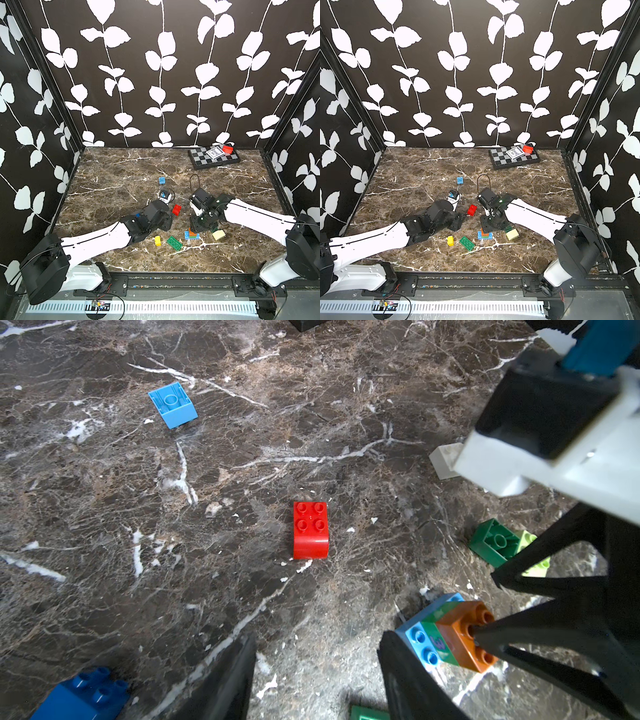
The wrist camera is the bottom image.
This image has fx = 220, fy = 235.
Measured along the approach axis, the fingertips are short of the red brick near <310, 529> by 4.4in.
